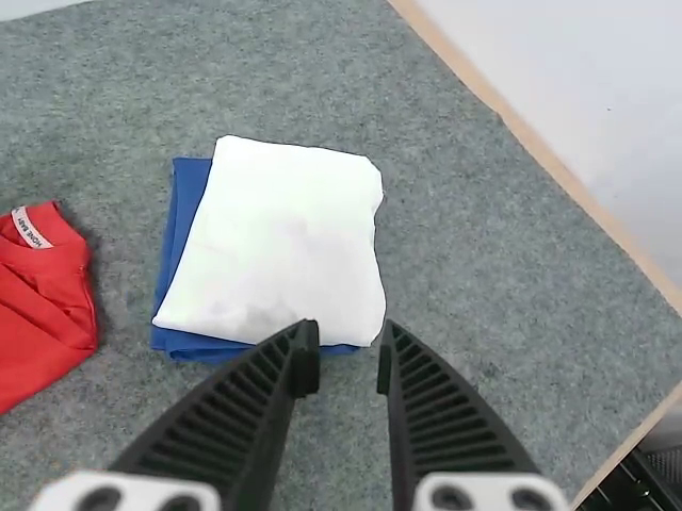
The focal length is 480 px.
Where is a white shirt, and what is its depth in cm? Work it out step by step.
Position in the image: (278, 235)
Opposite edges: (189, 232), (375, 258)
Span in the image = sqrt((375 - 189)**2 + (258 - 232)**2) = 188 px
True span ~ 11.9 cm
Distance from the camera = focal length * true span / span in the image = 480 * 11.9 / 188 = 30.4 cm
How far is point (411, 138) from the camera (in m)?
0.40
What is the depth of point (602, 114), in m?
0.39
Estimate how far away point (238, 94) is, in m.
0.38
